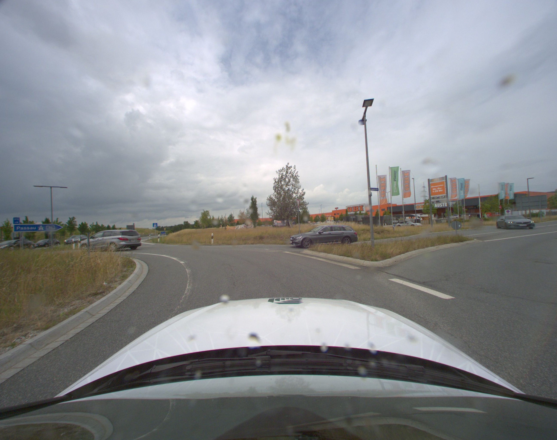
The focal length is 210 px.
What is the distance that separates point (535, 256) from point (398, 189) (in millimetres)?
25517

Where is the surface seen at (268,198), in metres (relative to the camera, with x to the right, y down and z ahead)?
(-2.42, -3.39, 35.06)

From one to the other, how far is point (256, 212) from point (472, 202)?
286 ft

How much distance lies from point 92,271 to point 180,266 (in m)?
2.71

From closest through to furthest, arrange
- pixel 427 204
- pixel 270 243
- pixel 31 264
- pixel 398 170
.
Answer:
pixel 31 264, pixel 270 243, pixel 398 170, pixel 427 204

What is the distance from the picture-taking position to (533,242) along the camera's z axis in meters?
11.9

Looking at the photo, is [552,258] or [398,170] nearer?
[552,258]

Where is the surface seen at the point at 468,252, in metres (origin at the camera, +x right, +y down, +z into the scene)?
(8.41, 1.50, 9.41)

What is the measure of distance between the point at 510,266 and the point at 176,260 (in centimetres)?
1253

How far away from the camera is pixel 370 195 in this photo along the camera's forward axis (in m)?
10.6

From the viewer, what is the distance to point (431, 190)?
30498 millimetres

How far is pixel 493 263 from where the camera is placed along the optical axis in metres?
6.96

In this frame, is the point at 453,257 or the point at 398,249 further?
the point at 398,249

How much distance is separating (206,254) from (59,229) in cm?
2369

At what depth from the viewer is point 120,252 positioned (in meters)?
8.78

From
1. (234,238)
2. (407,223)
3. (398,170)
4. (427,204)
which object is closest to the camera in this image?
(234,238)

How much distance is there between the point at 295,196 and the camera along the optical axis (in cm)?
3423

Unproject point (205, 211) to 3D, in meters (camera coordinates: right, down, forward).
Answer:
(-20.11, -2.00, 54.76)

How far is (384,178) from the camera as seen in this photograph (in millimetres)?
30166

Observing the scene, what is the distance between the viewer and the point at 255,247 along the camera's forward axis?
47.2 ft

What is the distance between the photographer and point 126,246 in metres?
14.9

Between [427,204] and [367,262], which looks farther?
[427,204]

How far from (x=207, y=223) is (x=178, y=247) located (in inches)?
1530
